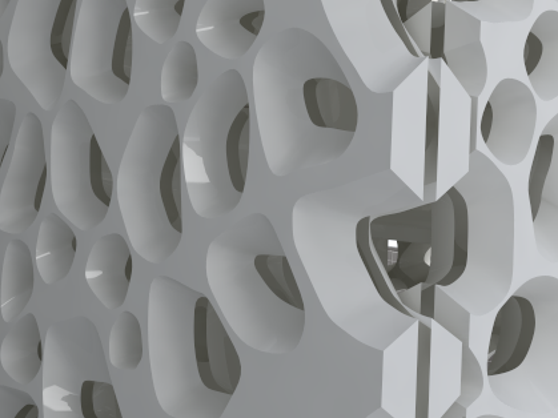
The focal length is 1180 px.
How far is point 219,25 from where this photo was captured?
1425 millimetres

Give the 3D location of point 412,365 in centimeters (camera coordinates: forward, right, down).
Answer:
(121, 13, 16)

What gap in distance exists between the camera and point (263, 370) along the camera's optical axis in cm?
132

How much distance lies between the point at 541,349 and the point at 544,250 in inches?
5.0

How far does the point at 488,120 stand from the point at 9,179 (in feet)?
2.44

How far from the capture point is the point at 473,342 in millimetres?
1273

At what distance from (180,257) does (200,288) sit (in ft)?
0.17

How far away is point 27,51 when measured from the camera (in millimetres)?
1770

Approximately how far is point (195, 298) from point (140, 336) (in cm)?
12

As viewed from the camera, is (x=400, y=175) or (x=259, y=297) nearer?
(x=400, y=175)

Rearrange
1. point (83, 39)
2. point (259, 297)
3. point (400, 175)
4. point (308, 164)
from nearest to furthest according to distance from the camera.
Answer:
1. point (400, 175)
2. point (308, 164)
3. point (259, 297)
4. point (83, 39)

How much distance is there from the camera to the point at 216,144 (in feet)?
4.75

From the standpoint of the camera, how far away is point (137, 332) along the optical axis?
157 centimetres

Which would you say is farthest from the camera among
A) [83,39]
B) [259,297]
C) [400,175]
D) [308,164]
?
[83,39]

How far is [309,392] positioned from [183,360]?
27cm

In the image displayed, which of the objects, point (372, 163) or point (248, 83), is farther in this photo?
point (248, 83)

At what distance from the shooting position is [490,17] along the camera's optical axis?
1281 millimetres

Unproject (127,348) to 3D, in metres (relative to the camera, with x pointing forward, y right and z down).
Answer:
(1.57, -0.20, 0.18)

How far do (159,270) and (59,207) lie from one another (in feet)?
0.85

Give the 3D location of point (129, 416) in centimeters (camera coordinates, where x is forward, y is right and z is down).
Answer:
(152, -19, 26)

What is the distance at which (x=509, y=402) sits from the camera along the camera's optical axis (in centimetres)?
133

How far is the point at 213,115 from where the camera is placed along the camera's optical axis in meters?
1.43
